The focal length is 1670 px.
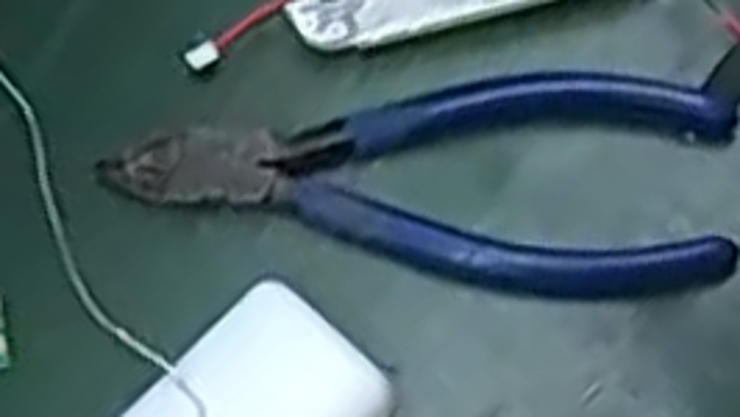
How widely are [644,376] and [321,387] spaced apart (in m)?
0.075

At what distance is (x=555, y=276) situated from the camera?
39.9 cm

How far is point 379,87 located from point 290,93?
22mm

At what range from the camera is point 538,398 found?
1.288 feet

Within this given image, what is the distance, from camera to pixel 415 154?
1.338ft

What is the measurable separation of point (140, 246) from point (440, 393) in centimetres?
8.0

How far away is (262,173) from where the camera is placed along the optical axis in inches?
15.99

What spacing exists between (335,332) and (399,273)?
2.3 cm

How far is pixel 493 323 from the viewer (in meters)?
0.399

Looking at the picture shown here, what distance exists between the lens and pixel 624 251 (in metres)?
0.397

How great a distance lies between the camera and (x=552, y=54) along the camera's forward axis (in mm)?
424

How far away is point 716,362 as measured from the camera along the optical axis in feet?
1.282

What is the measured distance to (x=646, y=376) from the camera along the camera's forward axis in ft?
1.284

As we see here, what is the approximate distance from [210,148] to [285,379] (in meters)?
0.061

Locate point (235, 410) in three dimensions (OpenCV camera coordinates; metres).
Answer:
(-0.030, 0.045, 0.383)

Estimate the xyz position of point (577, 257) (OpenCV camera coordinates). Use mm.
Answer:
(50, 12, 399)

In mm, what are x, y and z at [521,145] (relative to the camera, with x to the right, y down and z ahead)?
(37, -15, 410)

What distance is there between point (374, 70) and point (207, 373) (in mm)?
89
